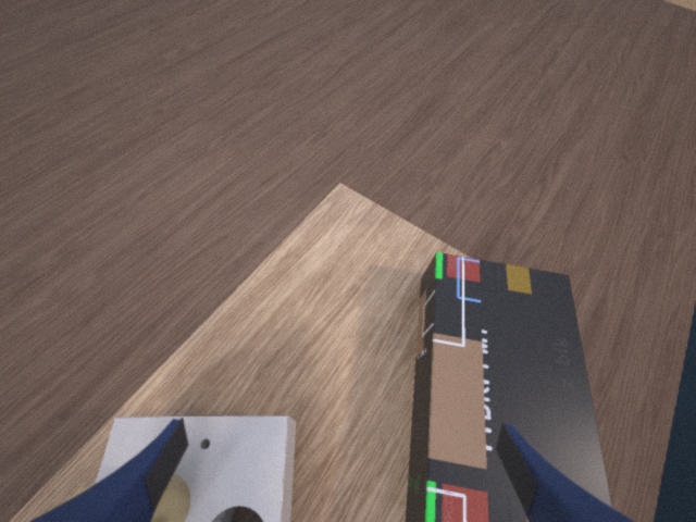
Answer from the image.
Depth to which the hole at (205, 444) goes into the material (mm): 10
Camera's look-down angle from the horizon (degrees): 60
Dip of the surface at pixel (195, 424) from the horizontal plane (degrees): 0
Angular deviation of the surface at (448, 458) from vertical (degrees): 90
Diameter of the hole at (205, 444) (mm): 5
